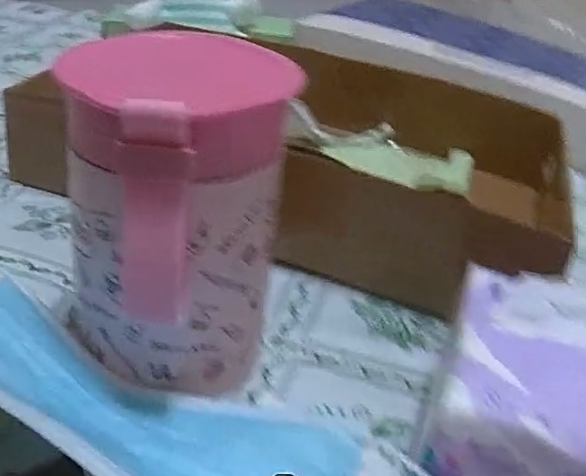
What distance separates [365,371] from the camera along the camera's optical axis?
312 mm

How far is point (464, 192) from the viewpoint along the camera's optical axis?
47.6 cm

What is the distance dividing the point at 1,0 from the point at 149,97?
735 millimetres

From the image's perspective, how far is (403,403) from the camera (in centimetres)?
29.7

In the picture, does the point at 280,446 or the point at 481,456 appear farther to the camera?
the point at 280,446

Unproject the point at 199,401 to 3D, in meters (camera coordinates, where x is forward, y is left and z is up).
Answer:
(0.260, 0.036, -0.065)

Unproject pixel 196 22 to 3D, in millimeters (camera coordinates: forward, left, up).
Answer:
(585, 80, 196)

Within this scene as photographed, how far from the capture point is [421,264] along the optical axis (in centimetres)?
34.2

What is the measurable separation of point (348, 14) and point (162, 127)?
52.6cm

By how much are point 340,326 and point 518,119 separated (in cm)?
26.1

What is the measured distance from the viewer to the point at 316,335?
1.080 feet

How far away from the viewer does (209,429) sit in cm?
24.3

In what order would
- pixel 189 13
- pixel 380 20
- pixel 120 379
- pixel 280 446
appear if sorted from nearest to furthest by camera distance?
pixel 280 446 < pixel 120 379 < pixel 189 13 < pixel 380 20

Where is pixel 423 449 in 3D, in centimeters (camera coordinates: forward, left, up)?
(22.2, -4.7, -7.1)

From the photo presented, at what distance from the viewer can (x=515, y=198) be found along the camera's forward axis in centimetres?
49.3

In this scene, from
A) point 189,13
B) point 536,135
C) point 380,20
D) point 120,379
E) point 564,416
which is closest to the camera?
point 564,416

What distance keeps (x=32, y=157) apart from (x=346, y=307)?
214 mm

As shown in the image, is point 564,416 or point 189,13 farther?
point 189,13

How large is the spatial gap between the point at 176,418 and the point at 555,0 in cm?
134.6

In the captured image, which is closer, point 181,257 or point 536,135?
point 181,257

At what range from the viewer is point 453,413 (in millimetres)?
210

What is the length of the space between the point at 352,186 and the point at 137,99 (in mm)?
148

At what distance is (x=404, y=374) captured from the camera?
0.314 meters
